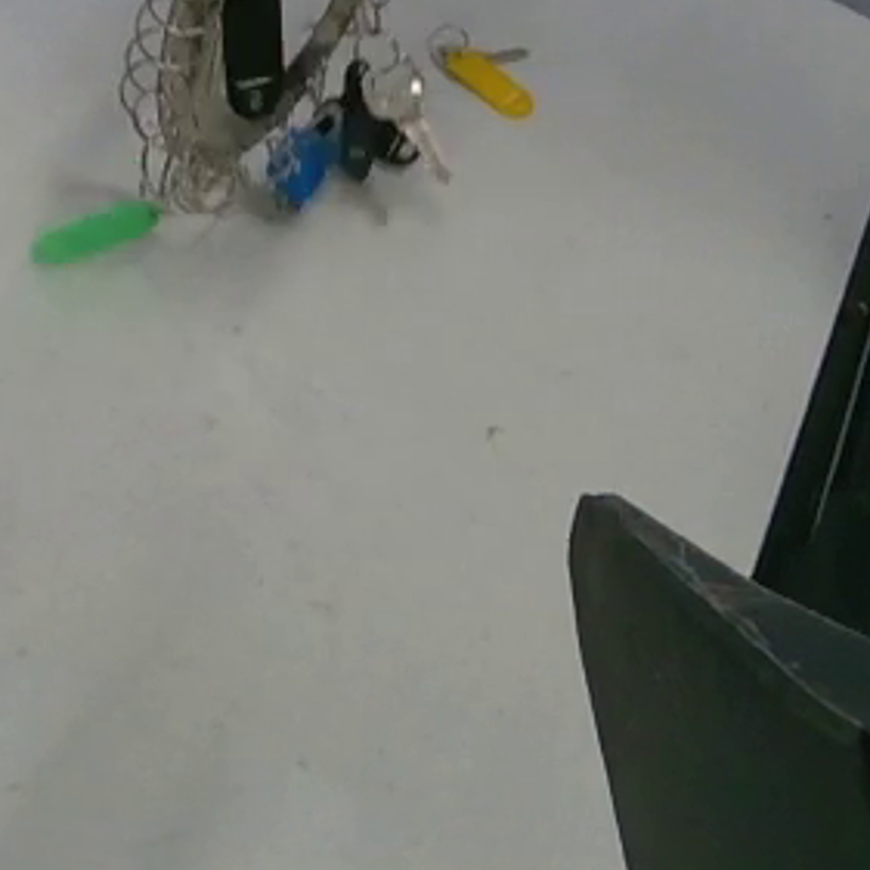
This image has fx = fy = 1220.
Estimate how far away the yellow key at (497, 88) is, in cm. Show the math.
Physical size ≈ 4.9 cm
Edge pixels: (449, 50), (529, 113)
Size in pixels = sqrt((529 - 449)^2 + (113 - 50)^2) = 102 px
Distance from the camera = focal length * physical size / size in pixels = 1220 * 4.9 / 102 = 58.6 cm
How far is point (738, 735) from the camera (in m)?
0.090
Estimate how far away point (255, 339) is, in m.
0.451
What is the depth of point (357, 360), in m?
0.457
